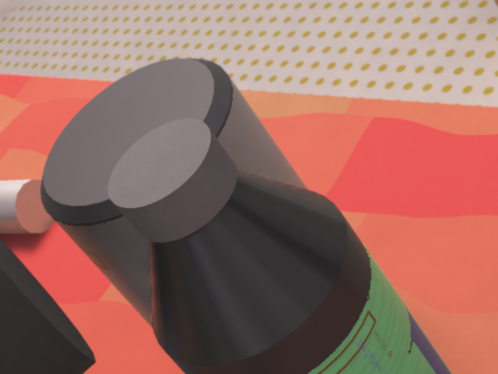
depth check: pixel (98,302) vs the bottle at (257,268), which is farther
Pixel (98,302).
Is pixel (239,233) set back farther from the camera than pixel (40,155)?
No.
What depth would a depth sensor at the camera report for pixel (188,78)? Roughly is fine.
Approximately 15 inches.
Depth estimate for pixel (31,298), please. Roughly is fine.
Approximately 13 inches.
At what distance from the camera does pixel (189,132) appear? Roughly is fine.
Approximately 11 inches.
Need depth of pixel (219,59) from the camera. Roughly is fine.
Approximately 84 inches.
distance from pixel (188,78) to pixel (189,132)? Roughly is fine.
Approximately 4 inches.
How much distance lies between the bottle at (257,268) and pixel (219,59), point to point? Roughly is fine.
Approximately 73 inches.
